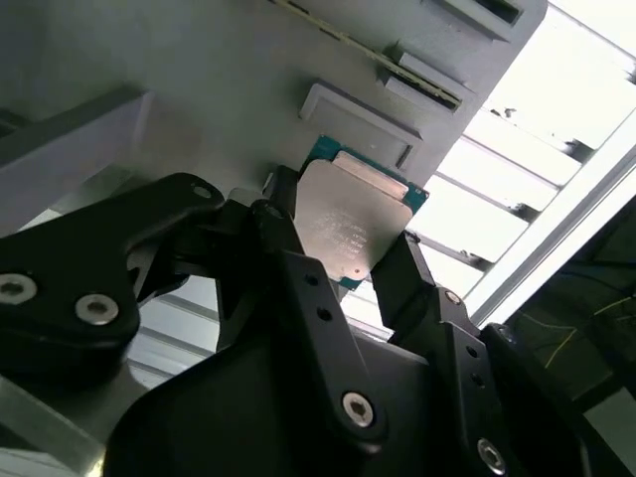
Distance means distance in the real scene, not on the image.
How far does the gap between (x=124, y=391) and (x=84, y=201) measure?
0.648 feet

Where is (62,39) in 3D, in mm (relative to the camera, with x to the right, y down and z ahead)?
(-117, -91, 179)

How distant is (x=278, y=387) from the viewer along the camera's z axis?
69 mm

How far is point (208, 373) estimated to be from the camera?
6.5cm

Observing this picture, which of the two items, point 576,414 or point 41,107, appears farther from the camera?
point 41,107

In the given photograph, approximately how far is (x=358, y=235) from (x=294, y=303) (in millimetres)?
73

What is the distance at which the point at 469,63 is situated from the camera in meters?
0.17

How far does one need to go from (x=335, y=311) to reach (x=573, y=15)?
0.585ft

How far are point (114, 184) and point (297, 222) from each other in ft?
0.43

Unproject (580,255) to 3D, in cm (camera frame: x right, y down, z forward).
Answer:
(76.4, 5.6, 112.5)

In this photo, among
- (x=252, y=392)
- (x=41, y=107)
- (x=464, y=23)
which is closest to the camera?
(x=252, y=392)

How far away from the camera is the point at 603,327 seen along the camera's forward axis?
4.171ft

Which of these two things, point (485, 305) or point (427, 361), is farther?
point (485, 305)

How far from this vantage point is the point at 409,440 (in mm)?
69

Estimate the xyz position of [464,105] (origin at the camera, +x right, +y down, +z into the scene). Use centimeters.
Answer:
(6.9, -6.1, 18.3)

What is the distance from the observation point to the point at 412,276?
0.13 metres

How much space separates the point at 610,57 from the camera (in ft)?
0.58

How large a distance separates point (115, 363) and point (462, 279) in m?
0.22

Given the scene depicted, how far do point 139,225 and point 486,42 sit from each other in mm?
164

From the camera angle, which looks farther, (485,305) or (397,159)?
(485,305)

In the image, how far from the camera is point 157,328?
0.28 metres

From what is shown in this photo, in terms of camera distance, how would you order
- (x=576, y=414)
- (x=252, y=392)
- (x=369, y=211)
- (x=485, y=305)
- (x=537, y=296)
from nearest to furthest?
(x=252, y=392), (x=576, y=414), (x=369, y=211), (x=485, y=305), (x=537, y=296)

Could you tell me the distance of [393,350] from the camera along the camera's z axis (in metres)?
0.09
